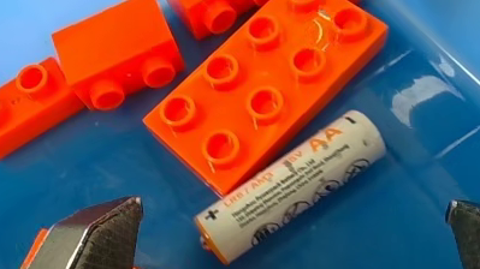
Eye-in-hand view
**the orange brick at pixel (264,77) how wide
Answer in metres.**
I'd say 0.032 m.

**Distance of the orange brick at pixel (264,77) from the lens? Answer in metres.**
Maybe 0.126 m.

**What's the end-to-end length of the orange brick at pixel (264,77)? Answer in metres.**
Around 0.062 m long.

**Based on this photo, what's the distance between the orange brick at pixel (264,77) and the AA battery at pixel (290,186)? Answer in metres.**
Looks like 0.032 m.

